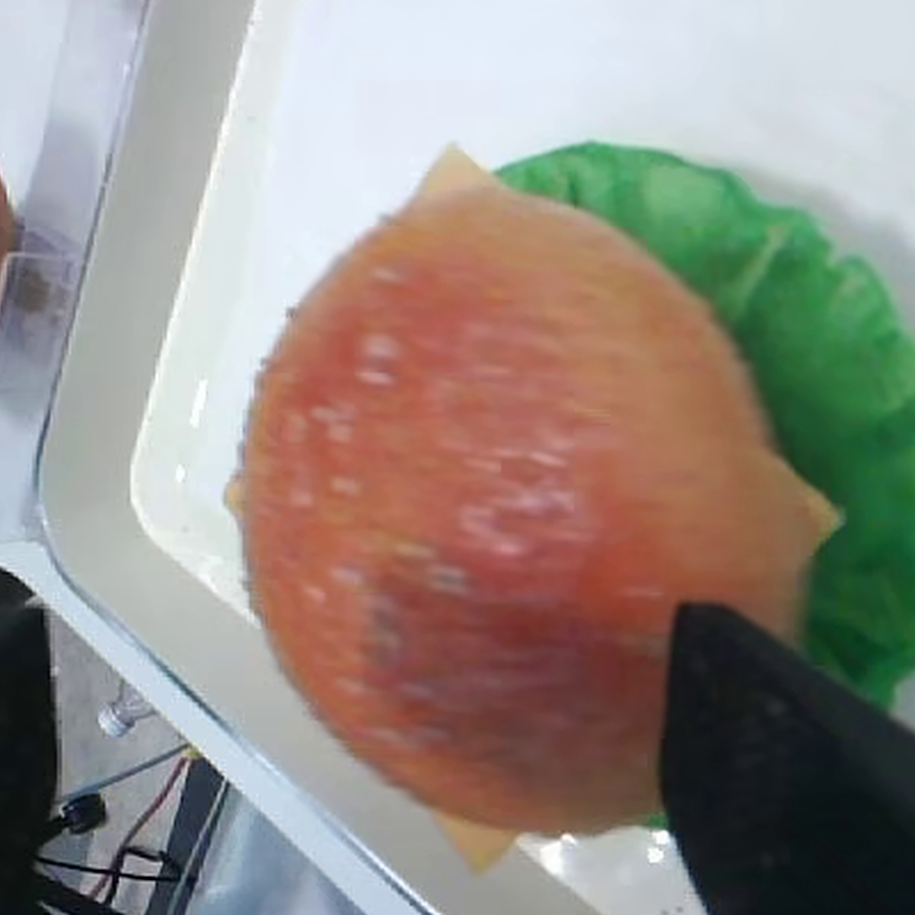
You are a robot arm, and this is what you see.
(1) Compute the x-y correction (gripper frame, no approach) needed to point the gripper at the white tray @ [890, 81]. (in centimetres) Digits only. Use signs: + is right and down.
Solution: (+8.8, -5.6)
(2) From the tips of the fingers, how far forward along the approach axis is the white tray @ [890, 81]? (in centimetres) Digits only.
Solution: 8.8
